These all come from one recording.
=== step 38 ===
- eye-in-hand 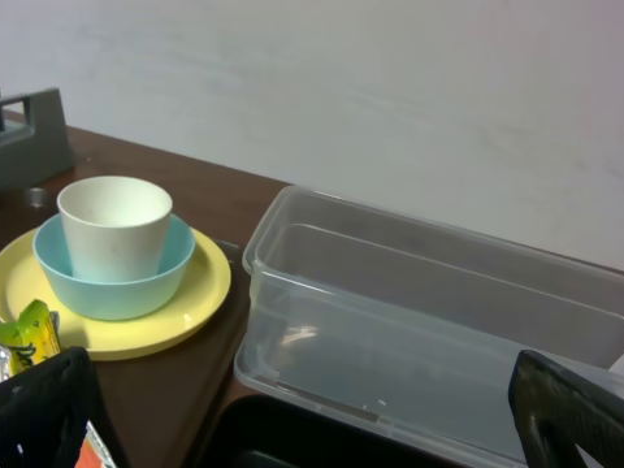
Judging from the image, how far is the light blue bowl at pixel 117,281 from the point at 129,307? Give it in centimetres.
2.1 cm

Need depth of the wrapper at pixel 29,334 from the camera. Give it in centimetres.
24.9 cm

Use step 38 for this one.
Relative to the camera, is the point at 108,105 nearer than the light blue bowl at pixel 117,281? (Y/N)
N

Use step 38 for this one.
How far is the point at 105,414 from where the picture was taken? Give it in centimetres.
25.2 cm

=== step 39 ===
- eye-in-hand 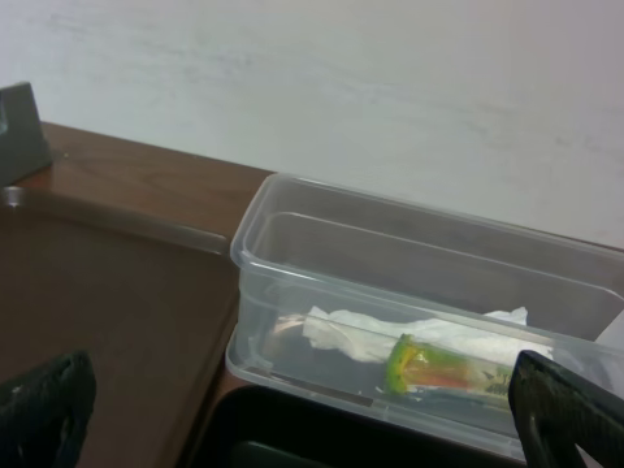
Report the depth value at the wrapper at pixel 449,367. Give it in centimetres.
30.6 cm

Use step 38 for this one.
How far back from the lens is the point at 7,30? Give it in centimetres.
59.0 cm

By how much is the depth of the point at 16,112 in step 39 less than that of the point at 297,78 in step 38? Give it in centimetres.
12.0 cm

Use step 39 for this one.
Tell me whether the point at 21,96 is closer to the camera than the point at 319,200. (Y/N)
N

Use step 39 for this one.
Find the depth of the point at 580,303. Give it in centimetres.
36.1 cm

